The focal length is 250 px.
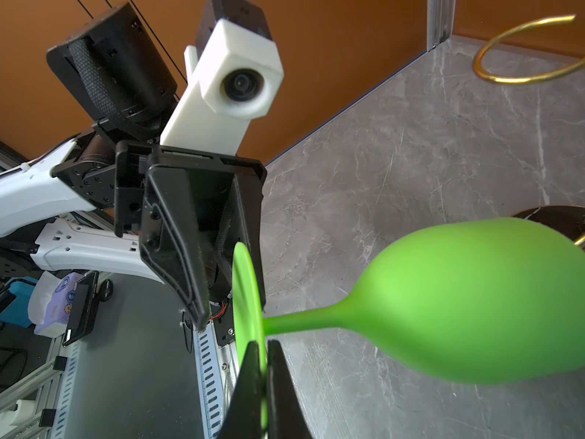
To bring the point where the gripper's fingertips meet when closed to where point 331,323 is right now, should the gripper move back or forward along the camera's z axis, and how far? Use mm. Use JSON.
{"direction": "forward", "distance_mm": 29}

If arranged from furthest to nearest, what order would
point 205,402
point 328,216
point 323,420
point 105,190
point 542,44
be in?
point 542,44 > point 328,216 > point 205,402 > point 323,420 > point 105,190

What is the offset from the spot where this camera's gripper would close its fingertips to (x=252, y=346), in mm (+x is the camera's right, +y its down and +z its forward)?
(-2, -6, -8)

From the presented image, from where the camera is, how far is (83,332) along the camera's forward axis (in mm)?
564

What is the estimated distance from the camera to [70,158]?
209 millimetres

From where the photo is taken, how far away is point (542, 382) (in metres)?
0.299

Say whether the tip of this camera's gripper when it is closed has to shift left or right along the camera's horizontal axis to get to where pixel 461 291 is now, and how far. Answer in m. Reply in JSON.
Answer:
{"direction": "right", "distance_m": 0.085}

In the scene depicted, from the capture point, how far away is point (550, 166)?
414 millimetres

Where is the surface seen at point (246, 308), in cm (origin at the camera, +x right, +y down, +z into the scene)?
(-2.1, 3.7, 10.9)

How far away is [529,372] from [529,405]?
0.827ft

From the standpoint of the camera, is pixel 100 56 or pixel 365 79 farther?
pixel 365 79

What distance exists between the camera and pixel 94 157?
0.656 ft

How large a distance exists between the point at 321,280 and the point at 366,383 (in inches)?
5.90

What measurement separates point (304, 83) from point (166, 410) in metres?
0.713

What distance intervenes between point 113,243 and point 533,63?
82.3 cm

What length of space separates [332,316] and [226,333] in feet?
1.238

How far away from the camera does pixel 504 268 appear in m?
0.122

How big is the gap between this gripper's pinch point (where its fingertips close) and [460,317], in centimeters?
8.6

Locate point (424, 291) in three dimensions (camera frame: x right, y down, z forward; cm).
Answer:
(5.8, 3.0, 11.8)

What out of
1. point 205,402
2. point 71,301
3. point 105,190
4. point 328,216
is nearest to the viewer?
point 105,190

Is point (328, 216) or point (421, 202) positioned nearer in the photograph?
point (421, 202)

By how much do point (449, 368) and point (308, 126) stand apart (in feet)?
2.171

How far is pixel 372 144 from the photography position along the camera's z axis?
0.565 m

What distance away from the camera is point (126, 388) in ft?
1.520

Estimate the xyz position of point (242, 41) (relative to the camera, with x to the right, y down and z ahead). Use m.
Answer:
(-0.023, -0.074, 0.106)

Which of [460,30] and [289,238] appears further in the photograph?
[460,30]

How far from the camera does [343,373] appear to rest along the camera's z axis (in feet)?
1.186
